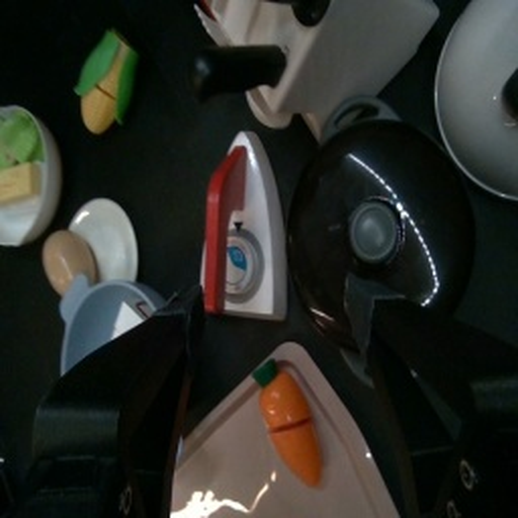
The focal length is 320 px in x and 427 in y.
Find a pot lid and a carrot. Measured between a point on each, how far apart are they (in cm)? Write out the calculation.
Pot lid: pixel (381, 203), depth ≈ 17.2 cm
Carrot: pixel (284, 409), depth ≈ 24.0 cm
Offset in the image plane ≈ 11.9 cm
Depth offset = 24.0 - 17.2 = 6.8 cm
Straight-line distance = √(offset in the image plane² + depth offset²) = √(11.9² + 6.8²) = 13.7 cm
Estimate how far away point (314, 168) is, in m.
0.20
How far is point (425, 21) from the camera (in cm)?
21.3
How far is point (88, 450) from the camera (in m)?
0.07
